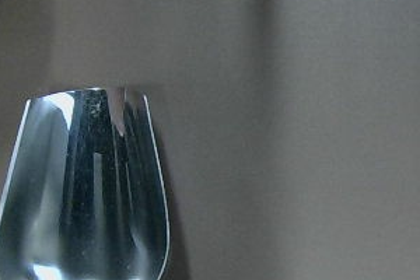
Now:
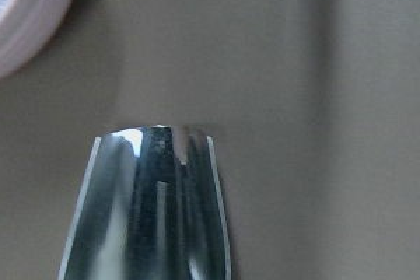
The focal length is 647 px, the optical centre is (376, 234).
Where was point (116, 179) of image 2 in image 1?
[49, 145]
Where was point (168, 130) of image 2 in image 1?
[103, 93]
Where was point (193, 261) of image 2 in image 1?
[134, 227]
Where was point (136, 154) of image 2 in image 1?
[69, 117]
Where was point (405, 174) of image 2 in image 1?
[351, 130]
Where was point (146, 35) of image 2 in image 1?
out of view
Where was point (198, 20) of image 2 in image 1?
out of view
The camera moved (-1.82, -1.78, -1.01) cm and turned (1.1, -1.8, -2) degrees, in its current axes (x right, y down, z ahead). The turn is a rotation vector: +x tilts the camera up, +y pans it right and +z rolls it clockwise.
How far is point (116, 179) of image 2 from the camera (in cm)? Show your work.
In image 1: (49, 145)
Lens distortion: small
With the camera's turn undone = (49, 145) rotated by (-1.1, 1.8, 2) degrees = (78, 148)
Parallax in x = 78 - 116 = -38 px
Pixels from centre = 78 - 376 = -298 px
Depth = (focal length * move right - pixels from centre * move ahead) / parallax = (647 * (-1.82) - (-298) * (-1.01)) / (-38) = (-1177.54 - 300.98) / (-38) = -1478.52 / (-38) = 38.9 cm
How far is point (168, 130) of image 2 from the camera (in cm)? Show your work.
In image 1: (103, 93)
Lens distortion: small
With the camera's turn undone = (103, 93) rotated by (-1.1, 1.8, 2) degrees = (132, 99)
Parallax in x = 132 - 168 = -36 px
Pixels from centre = 132 - 376 = -244 px
Depth = (focal length * move right - pixels from centre * move ahead) / parallax = (647 * (-1.82) - (-244) * (-1.01)) / (-36) = (-1177.54 - 246.44) / (-36) = -1423.98 / (-36) = 39.6 cm
